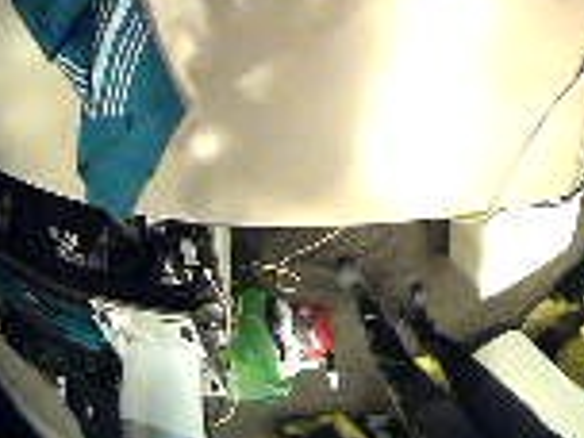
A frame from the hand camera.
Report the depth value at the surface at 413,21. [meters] That's 0.221 meters.
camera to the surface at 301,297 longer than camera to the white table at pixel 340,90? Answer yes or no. Yes.
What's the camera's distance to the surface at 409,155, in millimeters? About 308 millimeters from the camera.
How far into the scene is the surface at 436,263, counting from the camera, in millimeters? Around 1468 millimeters.
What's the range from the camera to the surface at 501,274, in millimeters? Close to 1052 millimeters.
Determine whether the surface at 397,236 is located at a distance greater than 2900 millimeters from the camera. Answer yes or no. No.
